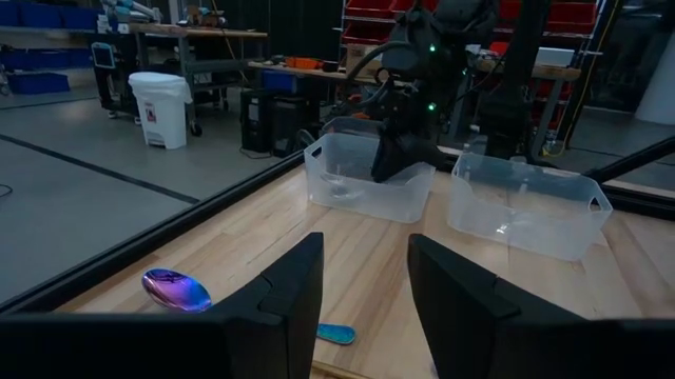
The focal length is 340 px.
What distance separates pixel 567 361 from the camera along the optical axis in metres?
0.044

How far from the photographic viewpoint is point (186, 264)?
36.8 cm

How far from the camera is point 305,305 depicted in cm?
7.3

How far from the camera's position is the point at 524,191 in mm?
595

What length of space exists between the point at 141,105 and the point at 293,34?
1.898 metres

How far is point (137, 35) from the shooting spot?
3.209 m

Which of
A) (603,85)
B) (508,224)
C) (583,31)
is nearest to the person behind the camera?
(508,224)

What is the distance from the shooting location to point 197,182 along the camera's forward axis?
2401mm

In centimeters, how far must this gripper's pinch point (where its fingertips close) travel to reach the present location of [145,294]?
29.8

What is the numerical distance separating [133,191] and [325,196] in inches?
84.88

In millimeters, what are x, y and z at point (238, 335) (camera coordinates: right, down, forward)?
(-11, 16, 37)

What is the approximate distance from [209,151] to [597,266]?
9.914 feet

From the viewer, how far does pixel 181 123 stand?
302.9 centimetres

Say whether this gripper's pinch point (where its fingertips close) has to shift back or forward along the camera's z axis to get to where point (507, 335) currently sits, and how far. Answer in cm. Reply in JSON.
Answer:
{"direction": "back", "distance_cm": 5.4}

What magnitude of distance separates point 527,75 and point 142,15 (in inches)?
152.84

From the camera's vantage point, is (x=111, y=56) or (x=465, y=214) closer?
(x=465, y=214)

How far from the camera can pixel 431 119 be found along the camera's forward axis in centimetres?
46.0

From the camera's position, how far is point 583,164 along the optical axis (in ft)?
10.654

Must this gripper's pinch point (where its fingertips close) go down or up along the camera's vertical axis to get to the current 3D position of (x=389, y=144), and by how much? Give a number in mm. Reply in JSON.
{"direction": "up", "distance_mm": 86}

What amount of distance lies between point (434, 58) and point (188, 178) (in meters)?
2.388

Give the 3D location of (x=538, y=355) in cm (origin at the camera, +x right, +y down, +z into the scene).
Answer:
(2.9, 2.4, 4.9)

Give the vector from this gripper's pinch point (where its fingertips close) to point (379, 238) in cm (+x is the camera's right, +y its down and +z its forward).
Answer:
(4.2, 4.2, 34.1)

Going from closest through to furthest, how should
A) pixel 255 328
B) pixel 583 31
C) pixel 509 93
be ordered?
pixel 255 328
pixel 509 93
pixel 583 31

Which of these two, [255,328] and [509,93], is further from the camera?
[509,93]

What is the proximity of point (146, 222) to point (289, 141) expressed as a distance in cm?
142.8

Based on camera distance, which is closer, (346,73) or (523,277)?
(523,277)

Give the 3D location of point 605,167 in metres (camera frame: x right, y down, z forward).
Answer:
(0.474, -0.043, 0.601)
